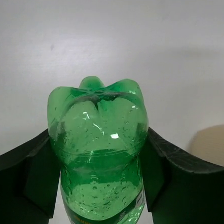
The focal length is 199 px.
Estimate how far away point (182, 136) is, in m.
0.41
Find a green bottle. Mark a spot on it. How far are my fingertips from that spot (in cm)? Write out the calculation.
Where the fingertips would meet: pixel (101, 126), depth ≈ 14.9 cm
Green bottle: pixel (95, 123), depth ≈ 10.1 cm
Ahead = object depth - fingertip depth = 10.1 - 14.9 = -4.8 cm
Right of the fingertips ≈ -0.1 cm
Down from the fingertips ≈ -0.7 cm
Total distance = √(ahead² + right² + down²) = √((-4.8)² + (-0.1)² + (-0.7)²) = 4.9 cm
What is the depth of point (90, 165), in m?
0.10
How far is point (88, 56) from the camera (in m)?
0.32
